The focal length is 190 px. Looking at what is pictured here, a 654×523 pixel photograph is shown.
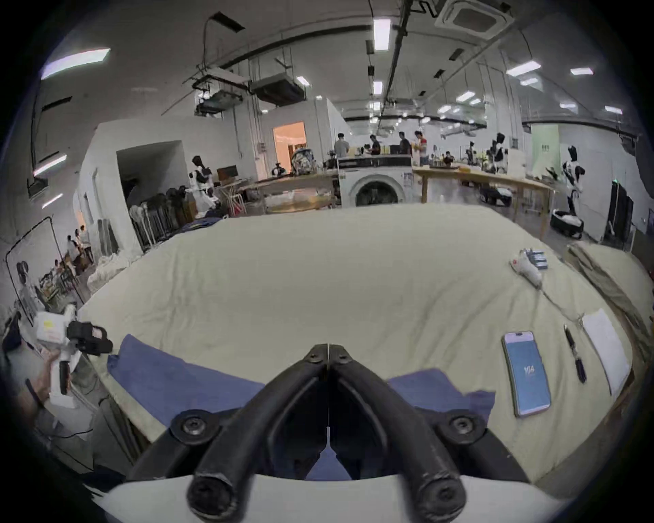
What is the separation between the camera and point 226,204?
13.171 ft

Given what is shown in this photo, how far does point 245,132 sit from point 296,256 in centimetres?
654.1

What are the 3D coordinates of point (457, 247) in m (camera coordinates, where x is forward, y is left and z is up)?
(0.509, -0.404, 0.045)

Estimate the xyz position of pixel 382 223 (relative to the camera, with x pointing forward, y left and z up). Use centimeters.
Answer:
(76.1, -22.8, 15.8)

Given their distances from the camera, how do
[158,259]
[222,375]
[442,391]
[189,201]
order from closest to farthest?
[442,391], [222,375], [158,259], [189,201]

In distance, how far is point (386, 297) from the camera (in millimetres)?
379

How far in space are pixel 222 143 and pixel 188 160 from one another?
149.5 centimetres

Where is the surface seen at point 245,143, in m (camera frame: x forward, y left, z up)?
(5.154, 2.638, 3.836)

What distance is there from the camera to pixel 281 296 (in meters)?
0.43

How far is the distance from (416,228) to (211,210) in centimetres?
393.7

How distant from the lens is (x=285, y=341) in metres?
0.31

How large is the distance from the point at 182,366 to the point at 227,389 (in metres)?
0.12

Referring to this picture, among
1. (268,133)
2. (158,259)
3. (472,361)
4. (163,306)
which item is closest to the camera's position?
(472,361)

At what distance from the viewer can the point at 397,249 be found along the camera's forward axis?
1.804 feet

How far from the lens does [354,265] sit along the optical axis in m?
0.51

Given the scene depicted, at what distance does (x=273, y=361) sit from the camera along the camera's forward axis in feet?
0.92

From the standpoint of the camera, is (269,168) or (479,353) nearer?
(479,353)

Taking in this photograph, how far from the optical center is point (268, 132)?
18.070 ft

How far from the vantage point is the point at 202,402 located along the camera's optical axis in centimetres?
20.2

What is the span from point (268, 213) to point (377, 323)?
1.93 metres

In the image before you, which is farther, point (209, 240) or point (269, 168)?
point (269, 168)

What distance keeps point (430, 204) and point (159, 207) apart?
562.2 cm

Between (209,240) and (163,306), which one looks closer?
(163,306)
